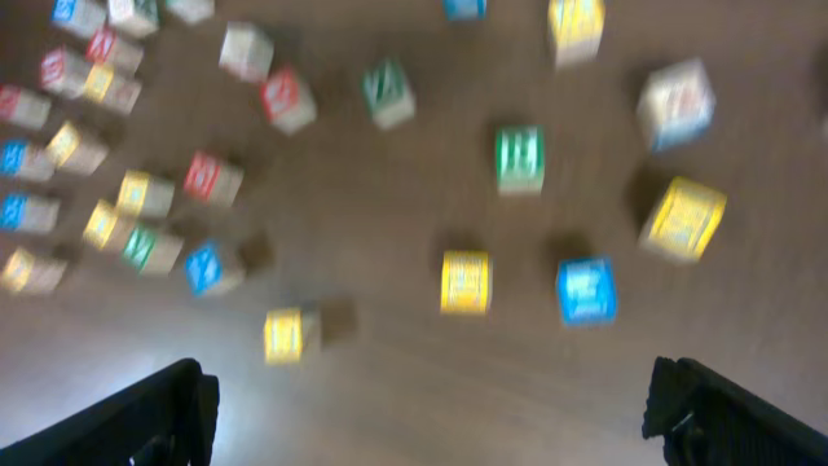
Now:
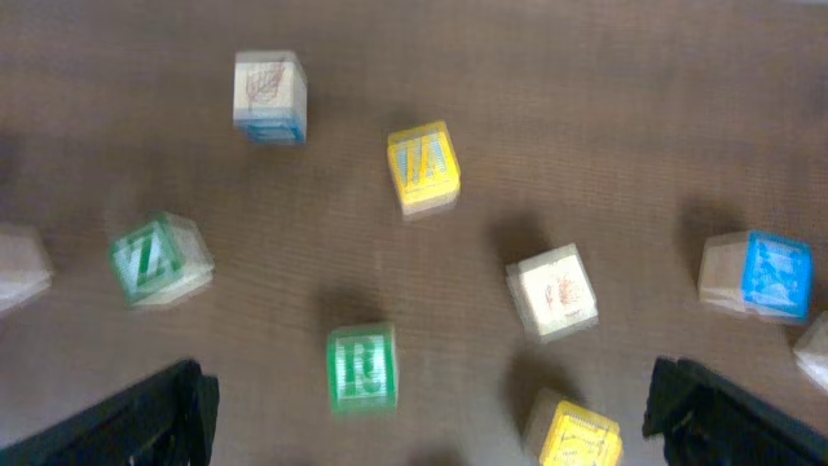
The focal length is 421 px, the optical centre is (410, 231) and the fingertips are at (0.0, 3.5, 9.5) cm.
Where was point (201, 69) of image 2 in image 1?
out of view
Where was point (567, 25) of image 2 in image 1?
out of view
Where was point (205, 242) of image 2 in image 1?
[412, 85]
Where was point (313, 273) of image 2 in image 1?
[486, 107]
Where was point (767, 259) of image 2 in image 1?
out of view
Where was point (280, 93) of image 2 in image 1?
out of view
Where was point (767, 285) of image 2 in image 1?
out of view
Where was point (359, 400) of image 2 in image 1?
[515, 174]
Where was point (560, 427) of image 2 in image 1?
[672, 196]
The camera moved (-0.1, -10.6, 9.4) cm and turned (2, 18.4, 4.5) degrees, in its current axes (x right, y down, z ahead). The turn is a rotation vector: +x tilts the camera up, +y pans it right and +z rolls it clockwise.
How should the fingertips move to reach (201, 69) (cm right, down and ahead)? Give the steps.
Match in image 1: out of view, so can't triangulate
Depth ~ 24.5 cm
Right of the camera ~ -12.3 cm
Down from the camera ~ -9.5 cm
From the fingertips = (right, down, depth) - fingertips = (-12.3, -9.5, 24.5) - (0.0, 3.5, 9.5) = (-12.3, -13.0, 15.0) cm
Is that point where the fingertips would close? no
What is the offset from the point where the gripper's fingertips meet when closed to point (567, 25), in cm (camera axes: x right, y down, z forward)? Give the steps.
Match in image 1: out of view, so can't triangulate
Depth ~ 24.9 cm
Right of the camera ~ 9.4 cm
Down from the camera ~ -12.3 cm
From the fingertips = (right, down, depth) - fingertips = (9.4, -12.3, 24.9) - (0.0, 3.5, 9.5) = (9.4, -15.8, 15.4) cm
Is that point where the fingertips would close? no
